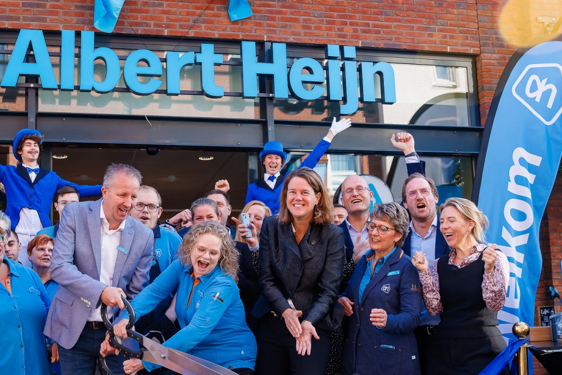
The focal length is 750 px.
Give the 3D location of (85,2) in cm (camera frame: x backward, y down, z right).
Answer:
(-804, -197, -210)

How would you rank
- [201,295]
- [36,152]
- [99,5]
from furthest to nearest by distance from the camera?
[99,5] → [36,152] → [201,295]

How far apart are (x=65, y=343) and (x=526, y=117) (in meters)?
5.67

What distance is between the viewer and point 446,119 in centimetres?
898

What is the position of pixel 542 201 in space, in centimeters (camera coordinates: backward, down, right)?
(-804, 15, 273)

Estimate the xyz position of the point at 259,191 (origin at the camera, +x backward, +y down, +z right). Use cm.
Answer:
(-691, 4, -20)

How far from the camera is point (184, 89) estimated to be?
325 inches

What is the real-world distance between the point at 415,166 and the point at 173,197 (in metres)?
7.12

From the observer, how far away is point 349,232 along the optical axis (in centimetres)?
569

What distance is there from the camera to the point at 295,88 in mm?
8372

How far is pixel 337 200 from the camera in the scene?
7.06 metres

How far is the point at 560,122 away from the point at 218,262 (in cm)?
518

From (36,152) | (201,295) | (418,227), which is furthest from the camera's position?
(36,152)

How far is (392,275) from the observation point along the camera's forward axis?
4659 millimetres

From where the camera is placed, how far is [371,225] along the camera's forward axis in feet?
15.5

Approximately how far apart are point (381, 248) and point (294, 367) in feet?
3.01

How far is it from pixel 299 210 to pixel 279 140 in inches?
150

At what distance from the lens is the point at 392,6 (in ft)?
29.4

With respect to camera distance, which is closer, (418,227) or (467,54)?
(418,227)

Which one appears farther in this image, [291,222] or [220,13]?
[220,13]

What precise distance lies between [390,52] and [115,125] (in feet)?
10.8

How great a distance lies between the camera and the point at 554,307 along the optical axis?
7.95 metres

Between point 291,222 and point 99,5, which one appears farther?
point 99,5
